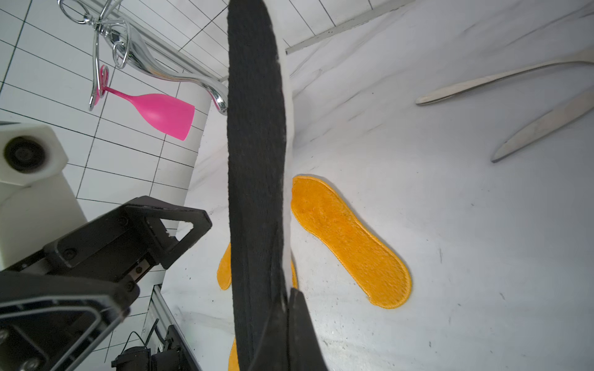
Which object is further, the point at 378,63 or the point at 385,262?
the point at 378,63

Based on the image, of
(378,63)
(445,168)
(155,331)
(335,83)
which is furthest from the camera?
(155,331)

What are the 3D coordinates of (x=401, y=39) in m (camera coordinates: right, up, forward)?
(0.168, 0.204, 0.310)

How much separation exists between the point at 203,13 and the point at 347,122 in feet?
1.493

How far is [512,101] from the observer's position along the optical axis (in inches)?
8.40

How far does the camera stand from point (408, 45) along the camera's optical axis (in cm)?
30.0

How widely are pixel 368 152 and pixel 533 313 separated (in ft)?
0.708

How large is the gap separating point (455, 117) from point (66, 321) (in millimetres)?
363

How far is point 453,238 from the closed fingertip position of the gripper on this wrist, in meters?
0.217

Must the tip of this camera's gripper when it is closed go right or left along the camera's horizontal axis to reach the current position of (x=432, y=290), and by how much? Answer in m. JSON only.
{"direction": "right", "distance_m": 0.154}

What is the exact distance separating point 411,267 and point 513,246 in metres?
0.090

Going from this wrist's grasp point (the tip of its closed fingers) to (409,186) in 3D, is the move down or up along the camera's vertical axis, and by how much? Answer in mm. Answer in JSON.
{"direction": "up", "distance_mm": 50}

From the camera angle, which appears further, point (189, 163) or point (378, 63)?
point (189, 163)

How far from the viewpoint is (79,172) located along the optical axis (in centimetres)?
58.6

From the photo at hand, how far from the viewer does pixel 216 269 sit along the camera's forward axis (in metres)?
0.509

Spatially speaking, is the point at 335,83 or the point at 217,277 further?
the point at 217,277

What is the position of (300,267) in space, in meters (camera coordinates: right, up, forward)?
(0.020, -0.127, 0.346)

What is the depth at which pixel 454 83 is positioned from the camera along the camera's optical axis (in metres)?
0.251

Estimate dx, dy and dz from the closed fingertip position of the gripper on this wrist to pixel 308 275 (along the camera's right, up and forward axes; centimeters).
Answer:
(3.1, -8.4, 23.7)

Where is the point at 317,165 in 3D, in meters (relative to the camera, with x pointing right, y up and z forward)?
(0.050, 0.033, 0.366)

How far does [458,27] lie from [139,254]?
42.2 centimetres

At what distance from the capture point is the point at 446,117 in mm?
249

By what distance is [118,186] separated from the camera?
0.652m

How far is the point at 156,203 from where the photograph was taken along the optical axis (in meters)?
0.179

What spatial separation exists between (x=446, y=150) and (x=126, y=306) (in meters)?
0.317

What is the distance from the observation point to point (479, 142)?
22.5 cm

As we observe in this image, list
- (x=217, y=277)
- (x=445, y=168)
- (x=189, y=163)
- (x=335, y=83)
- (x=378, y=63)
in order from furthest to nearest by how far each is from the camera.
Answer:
1. (x=189, y=163)
2. (x=217, y=277)
3. (x=335, y=83)
4. (x=378, y=63)
5. (x=445, y=168)
